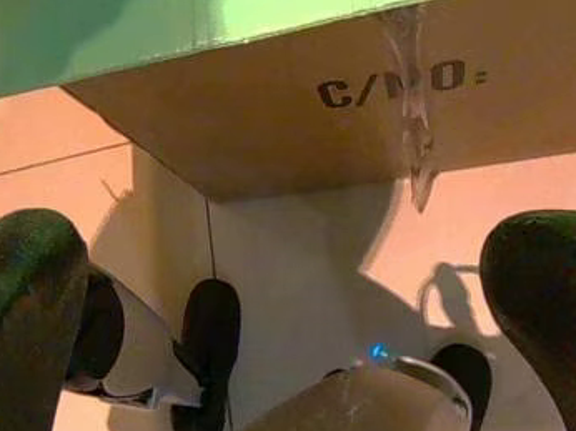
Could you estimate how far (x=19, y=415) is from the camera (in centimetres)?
7.4

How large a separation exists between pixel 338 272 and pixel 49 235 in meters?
0.621

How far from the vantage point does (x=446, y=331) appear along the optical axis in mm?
663

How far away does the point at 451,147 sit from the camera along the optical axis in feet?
2.044

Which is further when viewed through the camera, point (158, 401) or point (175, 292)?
point (175, 292)

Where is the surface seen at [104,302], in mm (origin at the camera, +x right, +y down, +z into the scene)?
(-121, 57, 434)

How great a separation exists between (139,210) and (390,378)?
52.3 cm

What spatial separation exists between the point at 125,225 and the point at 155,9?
53.7 centimetres

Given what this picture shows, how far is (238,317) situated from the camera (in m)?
0.716

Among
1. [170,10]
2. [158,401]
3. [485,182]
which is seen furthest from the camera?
[485,182]

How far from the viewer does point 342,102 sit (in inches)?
19.48

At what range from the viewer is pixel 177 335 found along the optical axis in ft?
2.402

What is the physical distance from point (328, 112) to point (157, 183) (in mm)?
329

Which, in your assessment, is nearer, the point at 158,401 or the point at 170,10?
the point at 170,10

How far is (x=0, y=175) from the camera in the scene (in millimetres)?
843

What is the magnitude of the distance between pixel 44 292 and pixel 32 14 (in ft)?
0.785

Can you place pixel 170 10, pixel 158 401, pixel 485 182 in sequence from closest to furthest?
pixel 170 10 < pixel 158 401 < pixel 485 182

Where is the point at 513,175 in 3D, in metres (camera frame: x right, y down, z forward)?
(0.223, -0.039, 0.680)

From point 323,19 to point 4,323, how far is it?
20.0 centimetres

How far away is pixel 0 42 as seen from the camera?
0.286 meters

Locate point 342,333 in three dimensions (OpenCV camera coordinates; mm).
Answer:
(54, 121, 688)

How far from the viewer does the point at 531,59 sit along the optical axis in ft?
1.473
